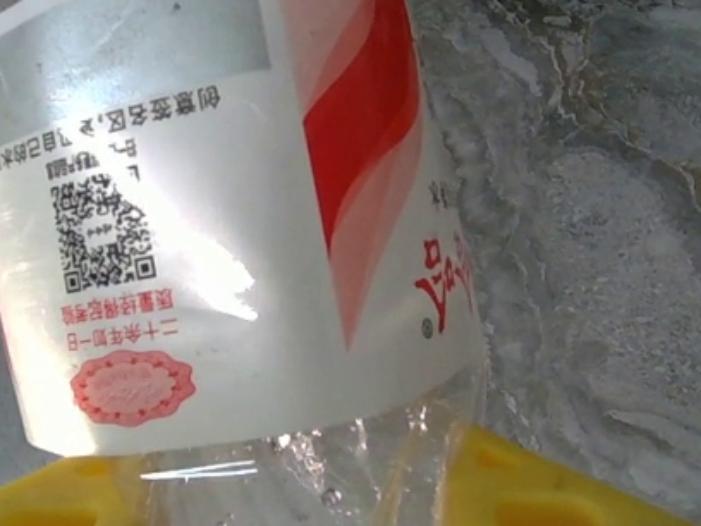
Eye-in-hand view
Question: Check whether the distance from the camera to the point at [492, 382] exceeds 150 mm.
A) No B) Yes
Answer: B) Yes

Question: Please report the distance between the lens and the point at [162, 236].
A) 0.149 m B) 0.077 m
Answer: B) 0.077 m

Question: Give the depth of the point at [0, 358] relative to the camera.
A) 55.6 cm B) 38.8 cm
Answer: B) 38.8 cm

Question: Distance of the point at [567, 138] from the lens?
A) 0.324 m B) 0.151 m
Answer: A) 0.324 m

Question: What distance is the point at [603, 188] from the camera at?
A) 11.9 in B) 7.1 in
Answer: A) 11.9 in

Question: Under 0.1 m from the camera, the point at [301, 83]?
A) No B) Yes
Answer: B) Yes

